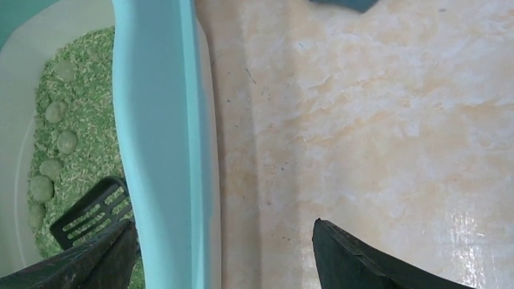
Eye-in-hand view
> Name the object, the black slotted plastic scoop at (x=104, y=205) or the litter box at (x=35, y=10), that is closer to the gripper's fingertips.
black slotted plastic scoop
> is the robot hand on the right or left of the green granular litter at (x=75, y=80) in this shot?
right
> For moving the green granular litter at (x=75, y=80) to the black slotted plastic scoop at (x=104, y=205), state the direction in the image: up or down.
down
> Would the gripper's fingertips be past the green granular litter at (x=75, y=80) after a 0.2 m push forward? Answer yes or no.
No
